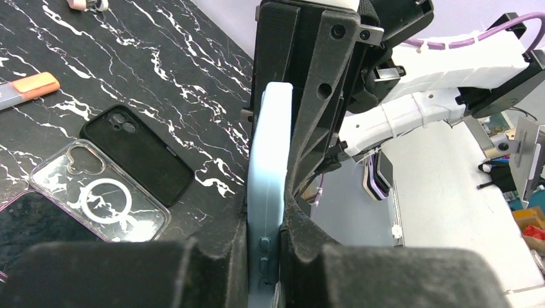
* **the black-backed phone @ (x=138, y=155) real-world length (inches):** 6.0
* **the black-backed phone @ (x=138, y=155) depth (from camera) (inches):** 14.9
